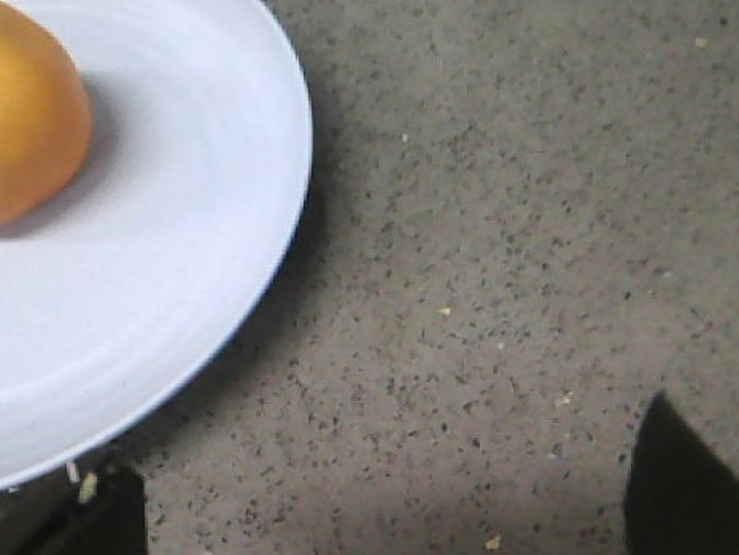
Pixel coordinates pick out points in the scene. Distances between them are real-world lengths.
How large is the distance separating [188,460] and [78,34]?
180mm

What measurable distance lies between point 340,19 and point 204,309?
0.14 meters

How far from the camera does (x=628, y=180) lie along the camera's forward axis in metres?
0.27

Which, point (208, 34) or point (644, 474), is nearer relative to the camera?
point (644, 474)

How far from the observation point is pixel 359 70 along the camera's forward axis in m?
0.30

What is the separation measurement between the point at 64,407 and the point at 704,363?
0.637 feet

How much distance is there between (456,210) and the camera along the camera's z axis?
269mm

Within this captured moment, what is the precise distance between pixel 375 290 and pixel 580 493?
0.09 m

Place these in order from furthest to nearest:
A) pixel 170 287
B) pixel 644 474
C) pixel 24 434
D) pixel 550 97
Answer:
1. pixel 550 97
2. pixel 170 287
3. pixel 24 434
4. pixel 644 474

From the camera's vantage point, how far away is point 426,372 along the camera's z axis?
0.24 m

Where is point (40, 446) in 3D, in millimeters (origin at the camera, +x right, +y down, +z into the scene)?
(-91, 47, 217)

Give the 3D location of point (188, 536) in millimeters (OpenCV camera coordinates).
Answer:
(-51, 73, 220)

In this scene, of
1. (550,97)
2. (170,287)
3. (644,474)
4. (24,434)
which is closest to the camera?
(644,474)

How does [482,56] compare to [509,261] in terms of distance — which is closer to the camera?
[509,261]

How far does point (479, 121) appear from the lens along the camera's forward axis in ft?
0.94

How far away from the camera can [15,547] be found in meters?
0.08

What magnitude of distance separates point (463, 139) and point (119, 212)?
0.407 feet

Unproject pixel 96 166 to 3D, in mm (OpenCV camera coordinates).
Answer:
(-99, -40, 283)

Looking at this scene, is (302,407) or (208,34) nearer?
(302,407)

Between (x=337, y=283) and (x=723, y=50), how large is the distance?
174mm

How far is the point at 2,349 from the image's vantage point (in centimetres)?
24.9

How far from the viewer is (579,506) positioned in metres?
0.22

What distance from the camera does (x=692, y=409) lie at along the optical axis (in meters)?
0.23
